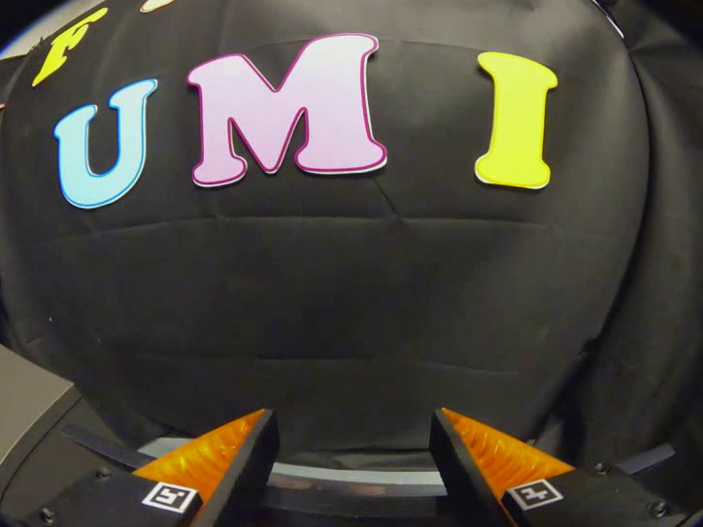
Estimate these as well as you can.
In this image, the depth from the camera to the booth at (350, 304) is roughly 593 millimeters.
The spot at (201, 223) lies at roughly 554 millimeters from the camera.
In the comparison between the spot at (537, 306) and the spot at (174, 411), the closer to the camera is the spot at (537, 306).
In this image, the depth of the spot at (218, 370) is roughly 663 millimeters.
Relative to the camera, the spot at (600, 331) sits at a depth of 597 millimeters.
